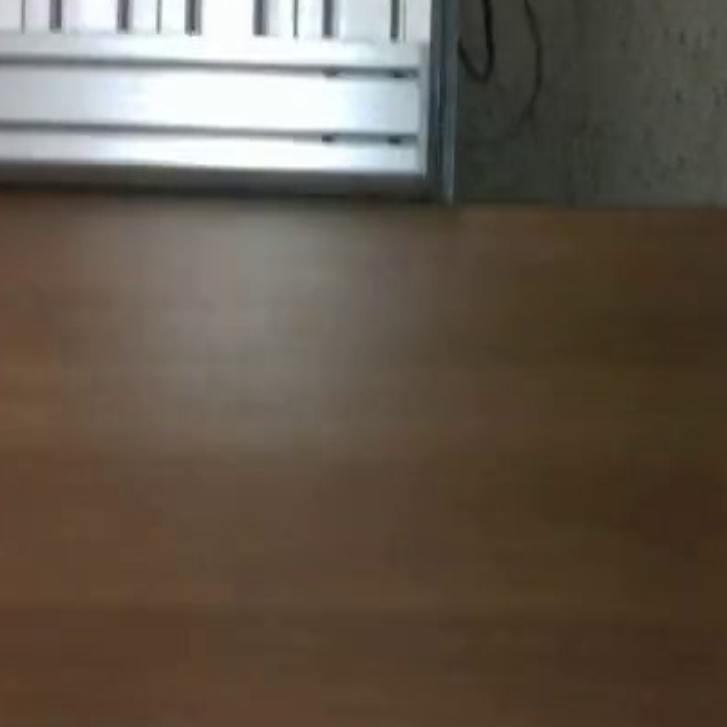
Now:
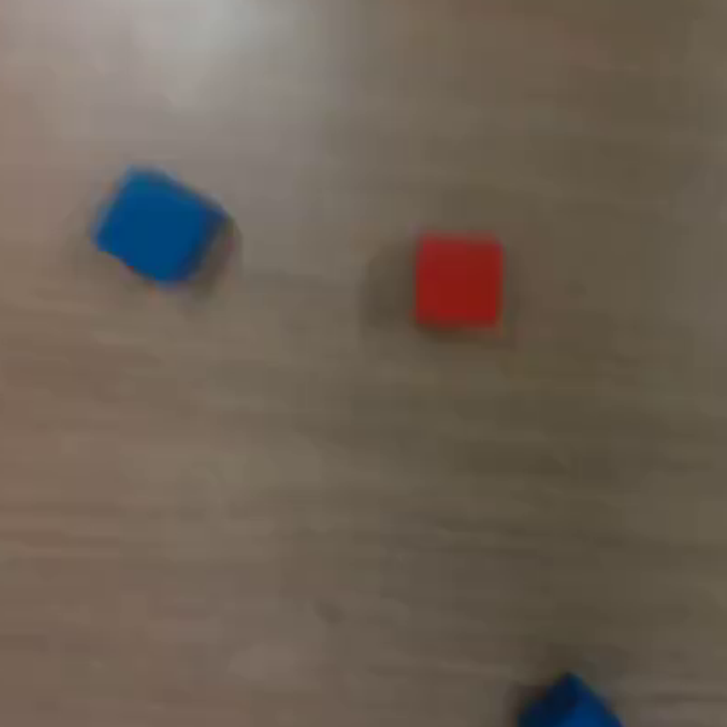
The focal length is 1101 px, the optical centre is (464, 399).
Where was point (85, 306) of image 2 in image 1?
out of view
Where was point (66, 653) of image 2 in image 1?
out of view
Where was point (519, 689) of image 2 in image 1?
out of view
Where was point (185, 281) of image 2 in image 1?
out of view
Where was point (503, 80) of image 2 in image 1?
[599, 724]
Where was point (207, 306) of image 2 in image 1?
out of view
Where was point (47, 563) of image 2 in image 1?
out of view
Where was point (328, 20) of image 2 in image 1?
[491, 698]
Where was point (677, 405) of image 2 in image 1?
out of view
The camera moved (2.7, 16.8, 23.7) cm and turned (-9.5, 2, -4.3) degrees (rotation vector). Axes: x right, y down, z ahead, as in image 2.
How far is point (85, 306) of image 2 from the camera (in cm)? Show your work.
In image 1: out of view, so can't triangulate
Depth by eye ≈ 34.4 cm
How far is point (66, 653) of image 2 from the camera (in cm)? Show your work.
In image 1: out of view, so can't triangulate
Depth by eye ≈ 36.1 cm
